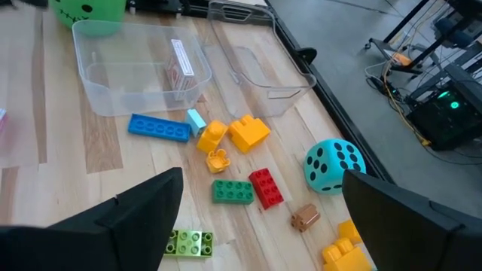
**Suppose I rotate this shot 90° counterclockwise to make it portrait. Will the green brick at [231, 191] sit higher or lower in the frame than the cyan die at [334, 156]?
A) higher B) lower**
B) lower

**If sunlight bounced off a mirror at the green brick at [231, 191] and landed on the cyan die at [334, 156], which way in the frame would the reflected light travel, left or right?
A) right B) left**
A) right

